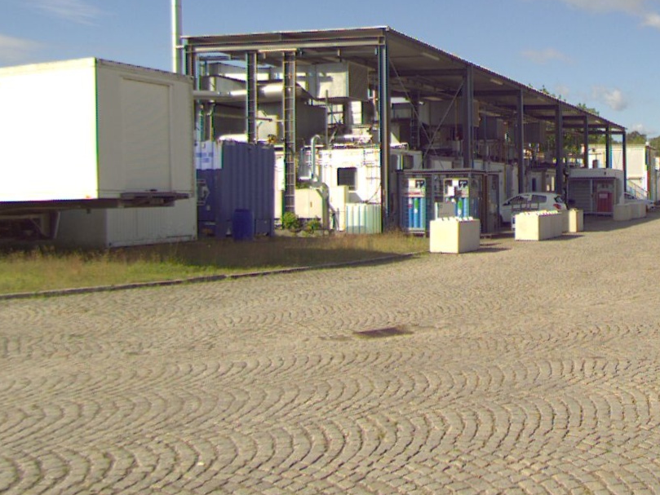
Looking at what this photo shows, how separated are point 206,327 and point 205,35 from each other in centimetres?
2241

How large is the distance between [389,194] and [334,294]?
55.0 feet

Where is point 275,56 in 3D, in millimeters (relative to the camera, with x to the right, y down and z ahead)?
(-2306, -8047, 36025)

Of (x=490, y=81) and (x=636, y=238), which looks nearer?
(x=636, y=238)

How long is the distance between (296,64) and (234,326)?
20.9m

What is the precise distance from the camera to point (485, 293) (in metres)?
11.9

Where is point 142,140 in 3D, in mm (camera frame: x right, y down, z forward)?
(-3536, -2012, 16581)

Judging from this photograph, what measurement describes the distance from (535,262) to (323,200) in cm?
1419

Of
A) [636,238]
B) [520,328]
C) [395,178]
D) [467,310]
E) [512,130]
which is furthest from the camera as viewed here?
[512,130]

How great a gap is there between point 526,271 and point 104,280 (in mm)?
7192

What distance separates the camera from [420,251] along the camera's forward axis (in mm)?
18846

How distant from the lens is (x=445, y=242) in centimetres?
2064

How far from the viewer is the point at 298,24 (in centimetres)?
2891

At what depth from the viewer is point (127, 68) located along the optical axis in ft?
52.8

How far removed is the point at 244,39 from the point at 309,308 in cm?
2091

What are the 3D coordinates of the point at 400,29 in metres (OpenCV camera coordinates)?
(2.46, -7.38, 28.12)

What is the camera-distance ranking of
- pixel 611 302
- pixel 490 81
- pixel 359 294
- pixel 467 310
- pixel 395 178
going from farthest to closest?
pixel 490 81 → pixel 395 178 → pixel 359 294 → pixel 467 310 → pixel 611 302

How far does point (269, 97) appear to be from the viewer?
30.7 m

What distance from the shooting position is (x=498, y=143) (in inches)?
1799

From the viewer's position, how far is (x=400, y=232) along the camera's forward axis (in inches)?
880

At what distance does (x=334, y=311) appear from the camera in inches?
425

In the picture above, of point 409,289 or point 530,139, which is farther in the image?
point 530,139

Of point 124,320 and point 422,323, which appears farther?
point 124,320
